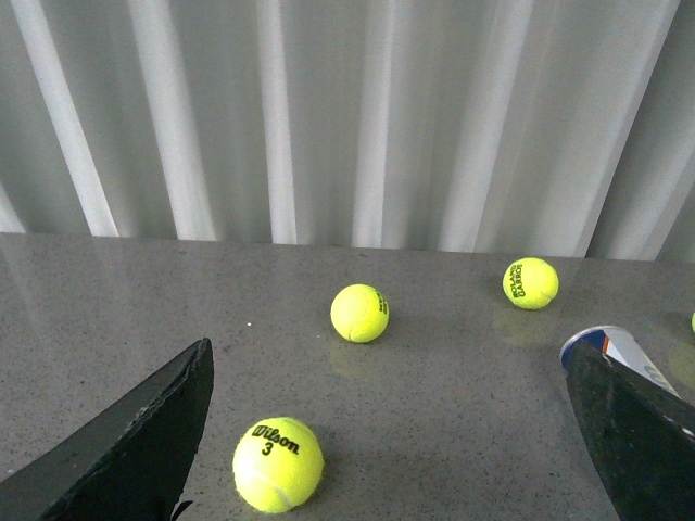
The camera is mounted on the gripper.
The can located at 614,341 lies roughly 384 millimetres from the fingertips.
